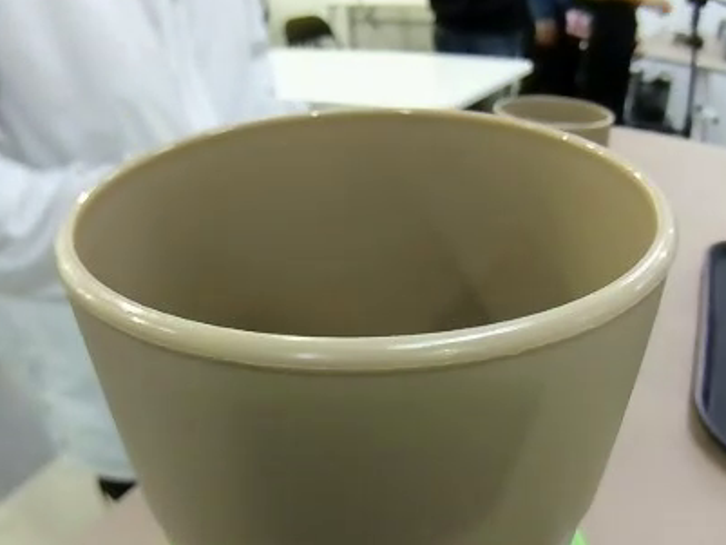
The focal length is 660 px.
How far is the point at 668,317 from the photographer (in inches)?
20.11

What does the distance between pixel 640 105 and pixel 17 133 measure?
9.317 ft

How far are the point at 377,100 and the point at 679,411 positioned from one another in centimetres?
95.4

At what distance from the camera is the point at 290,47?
3.736m

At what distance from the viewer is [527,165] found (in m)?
0.104

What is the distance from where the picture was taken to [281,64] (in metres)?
1.635

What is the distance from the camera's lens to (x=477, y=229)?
114mm

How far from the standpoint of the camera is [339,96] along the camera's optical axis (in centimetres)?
127.4

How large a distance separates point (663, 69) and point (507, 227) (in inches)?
122.62

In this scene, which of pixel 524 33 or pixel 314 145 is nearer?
pixel 314 145

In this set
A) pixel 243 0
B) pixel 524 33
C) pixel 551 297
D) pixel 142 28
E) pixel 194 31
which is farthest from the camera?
pixel 524 33

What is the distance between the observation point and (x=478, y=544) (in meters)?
0.067

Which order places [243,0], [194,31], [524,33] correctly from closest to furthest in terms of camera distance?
[194,31], [243,0], [524,33]

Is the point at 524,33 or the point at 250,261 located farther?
the point at 524,33

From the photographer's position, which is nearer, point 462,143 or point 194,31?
point 462,143

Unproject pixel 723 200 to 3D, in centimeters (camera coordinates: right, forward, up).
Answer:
(44.8, 73.8, 9.5)

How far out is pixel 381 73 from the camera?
58.56 inches

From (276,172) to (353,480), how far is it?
0.209ft

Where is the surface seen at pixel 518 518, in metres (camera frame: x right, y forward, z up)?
(0.017, 0.068, -0.027)

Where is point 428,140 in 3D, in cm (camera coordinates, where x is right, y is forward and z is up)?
(1.1, 11.1, 2.2)

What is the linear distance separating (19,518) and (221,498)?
5.751 feet

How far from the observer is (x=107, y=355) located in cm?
6.3

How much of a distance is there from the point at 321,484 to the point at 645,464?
0.367 metres
